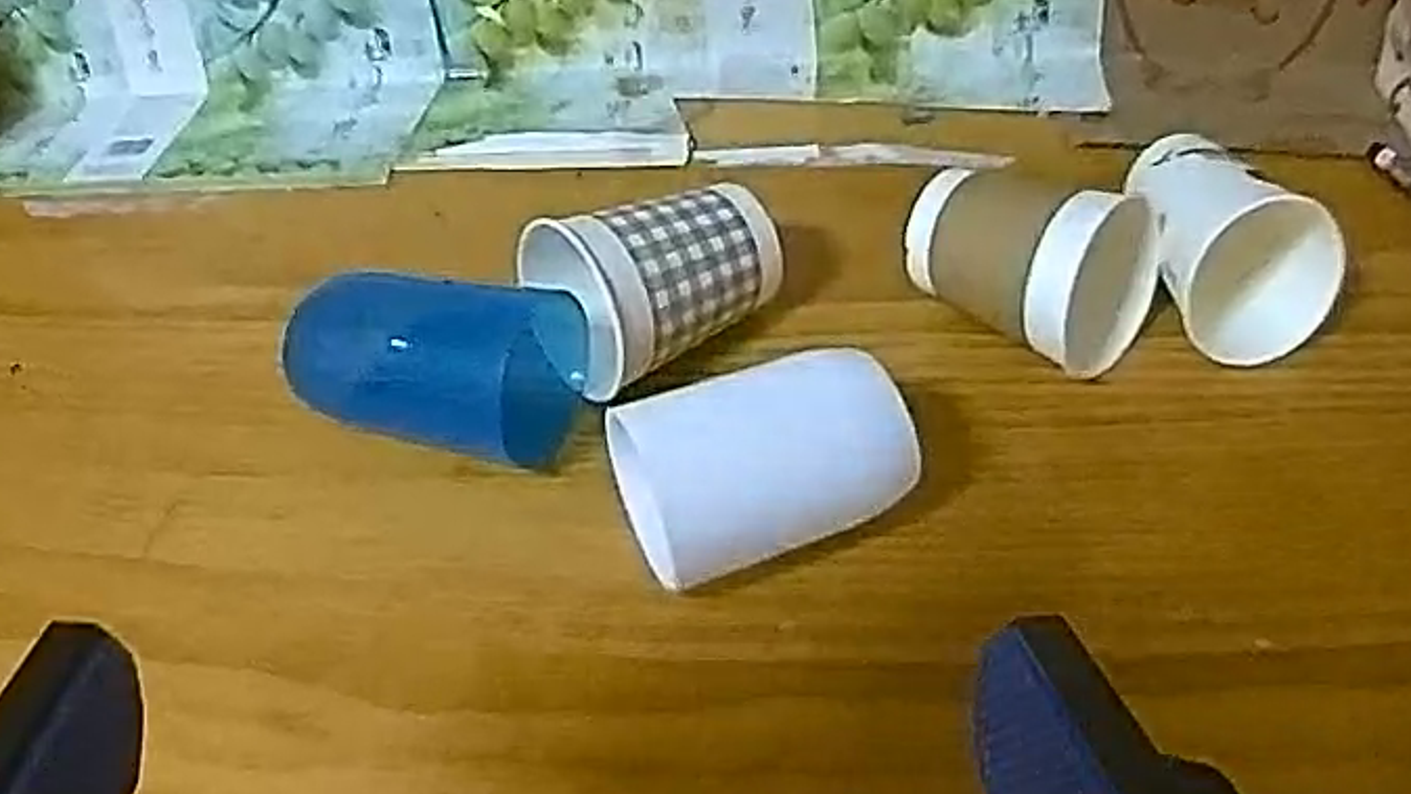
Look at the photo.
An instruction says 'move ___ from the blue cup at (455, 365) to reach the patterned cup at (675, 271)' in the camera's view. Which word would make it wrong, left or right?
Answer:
left
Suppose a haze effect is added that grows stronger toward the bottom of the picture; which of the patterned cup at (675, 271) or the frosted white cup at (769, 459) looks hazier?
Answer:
the frosted white cup
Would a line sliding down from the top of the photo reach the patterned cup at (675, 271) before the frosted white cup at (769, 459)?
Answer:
yes
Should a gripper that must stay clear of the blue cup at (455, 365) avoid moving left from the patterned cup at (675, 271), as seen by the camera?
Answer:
yes
